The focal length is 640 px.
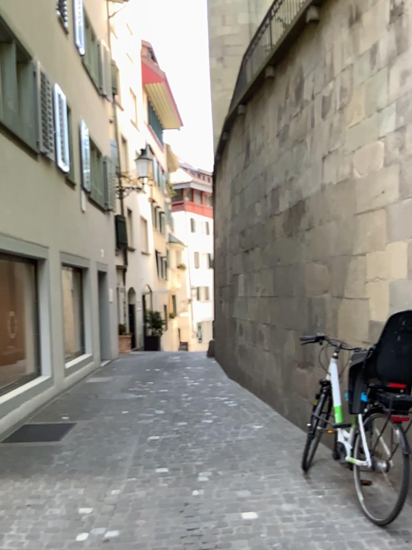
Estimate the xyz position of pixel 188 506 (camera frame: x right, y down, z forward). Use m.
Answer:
(-0.12, 1.61, 4.41)

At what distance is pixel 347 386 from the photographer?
456 centimetres

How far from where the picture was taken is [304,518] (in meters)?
4.04

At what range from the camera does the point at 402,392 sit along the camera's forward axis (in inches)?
158

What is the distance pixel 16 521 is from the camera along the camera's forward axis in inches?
165

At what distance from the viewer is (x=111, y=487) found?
4884mm

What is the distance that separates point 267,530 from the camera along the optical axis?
12.8ft

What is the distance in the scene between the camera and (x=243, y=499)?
4.46 m

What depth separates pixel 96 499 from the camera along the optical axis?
4.61 m

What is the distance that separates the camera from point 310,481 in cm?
475
